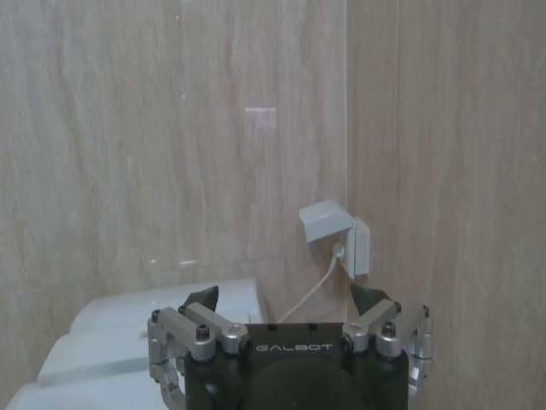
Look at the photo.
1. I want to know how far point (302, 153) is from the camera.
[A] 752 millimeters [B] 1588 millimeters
A
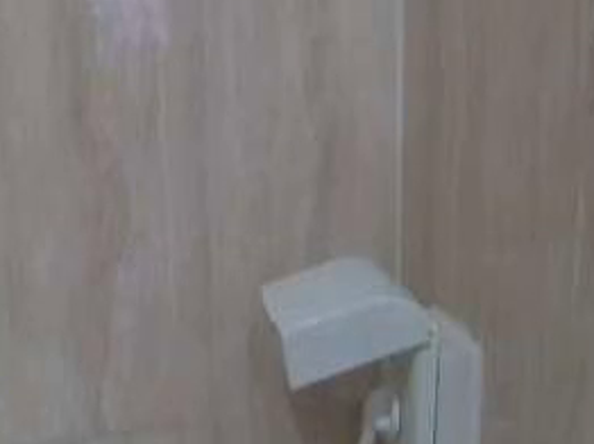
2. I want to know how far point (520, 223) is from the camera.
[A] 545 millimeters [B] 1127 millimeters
A
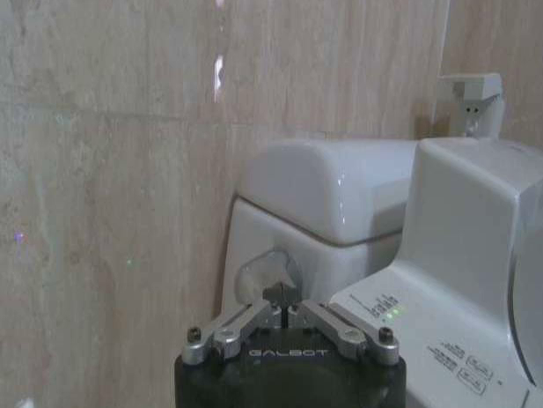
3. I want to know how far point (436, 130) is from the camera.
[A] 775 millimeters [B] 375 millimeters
A
